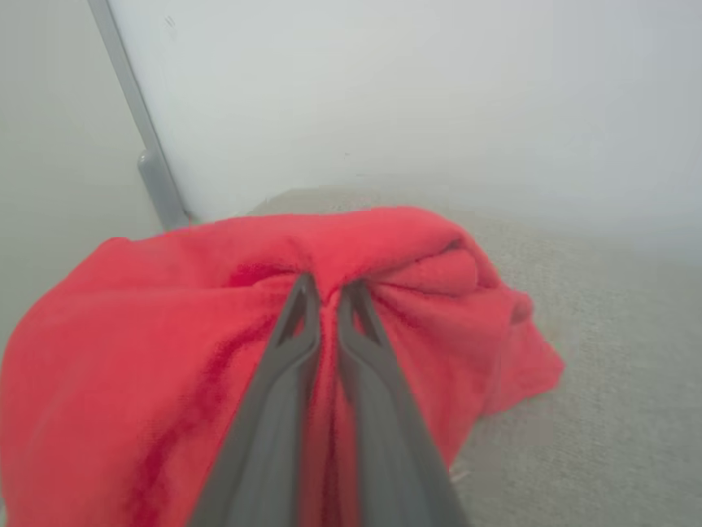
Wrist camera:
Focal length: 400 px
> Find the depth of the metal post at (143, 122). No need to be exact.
Around 0.62 metres
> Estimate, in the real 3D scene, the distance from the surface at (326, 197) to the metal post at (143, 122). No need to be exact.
Around 0.41 metres
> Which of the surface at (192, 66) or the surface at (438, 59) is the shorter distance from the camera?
The surface at (438, 59)
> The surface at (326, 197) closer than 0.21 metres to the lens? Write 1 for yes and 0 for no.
0
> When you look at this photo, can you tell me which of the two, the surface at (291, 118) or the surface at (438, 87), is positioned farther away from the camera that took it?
The surface at (291, 118)
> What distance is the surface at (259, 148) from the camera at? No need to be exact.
Around 0.63 metres
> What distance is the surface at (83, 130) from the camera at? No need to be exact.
Around 0.53 metres
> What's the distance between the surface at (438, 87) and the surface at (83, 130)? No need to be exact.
Around 0.48 metres
